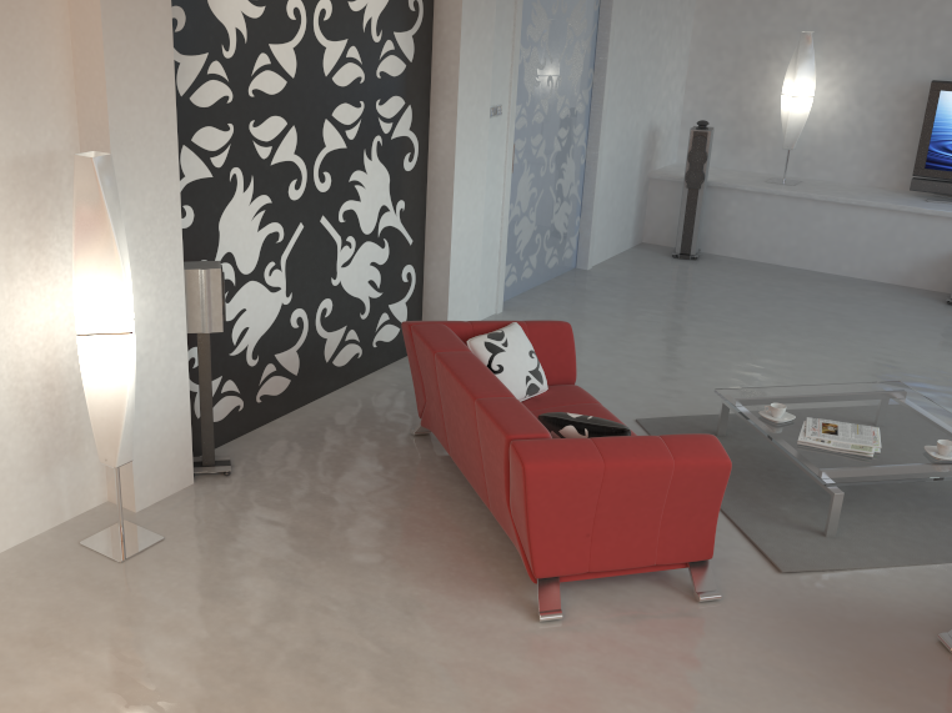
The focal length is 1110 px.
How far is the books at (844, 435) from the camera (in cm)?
549.7
